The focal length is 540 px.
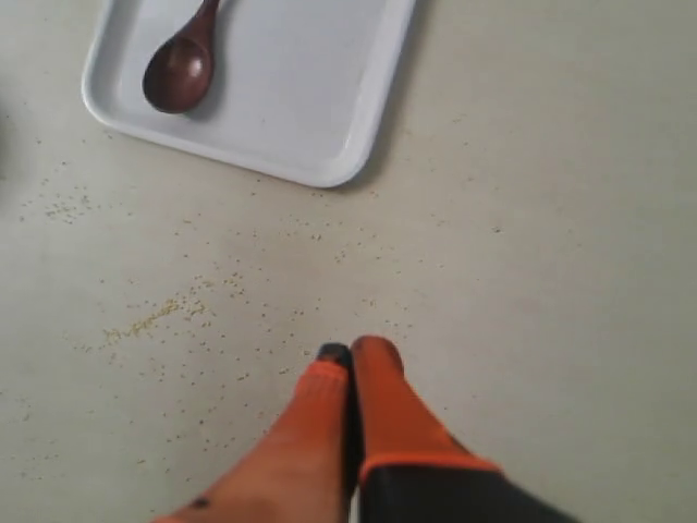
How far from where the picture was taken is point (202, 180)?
358 mm

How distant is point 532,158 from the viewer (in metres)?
0.353

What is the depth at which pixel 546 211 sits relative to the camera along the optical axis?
0.351m

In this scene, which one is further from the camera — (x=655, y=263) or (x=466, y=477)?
(x=655, y=263)

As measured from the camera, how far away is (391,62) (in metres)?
0.349

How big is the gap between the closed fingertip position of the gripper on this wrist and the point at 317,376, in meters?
0.023

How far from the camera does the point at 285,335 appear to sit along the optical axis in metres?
0.351

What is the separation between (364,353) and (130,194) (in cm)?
29.2

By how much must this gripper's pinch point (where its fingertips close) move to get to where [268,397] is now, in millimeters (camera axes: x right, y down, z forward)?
(-53, 69, 228)

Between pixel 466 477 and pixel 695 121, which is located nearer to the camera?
pixel 466 477

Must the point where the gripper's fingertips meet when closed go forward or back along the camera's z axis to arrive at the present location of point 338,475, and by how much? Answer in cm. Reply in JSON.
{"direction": "back", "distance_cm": 4.8}

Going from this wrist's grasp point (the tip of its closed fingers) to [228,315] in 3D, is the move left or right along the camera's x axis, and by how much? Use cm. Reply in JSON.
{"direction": "left", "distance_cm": 8.0}

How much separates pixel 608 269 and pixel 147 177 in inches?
12.10

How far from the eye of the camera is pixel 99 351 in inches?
13.88

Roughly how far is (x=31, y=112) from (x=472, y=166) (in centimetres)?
29.6

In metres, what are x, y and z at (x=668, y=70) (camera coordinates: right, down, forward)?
(0.209, -0.110, 0.352)

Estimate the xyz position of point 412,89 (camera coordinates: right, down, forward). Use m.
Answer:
(0.043, -0.099, 0.357)

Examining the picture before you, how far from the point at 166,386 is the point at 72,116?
0.190 meters

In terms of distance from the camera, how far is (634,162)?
35.1 centimetres

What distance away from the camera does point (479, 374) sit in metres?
0.347

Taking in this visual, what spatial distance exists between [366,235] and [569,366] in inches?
6.07

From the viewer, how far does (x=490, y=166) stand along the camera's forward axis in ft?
1.159

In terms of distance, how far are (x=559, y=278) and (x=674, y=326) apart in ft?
0.256

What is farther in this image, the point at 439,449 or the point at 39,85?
the point at 39,85

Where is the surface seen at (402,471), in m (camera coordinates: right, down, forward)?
(0.007, 0.030, 0.070)
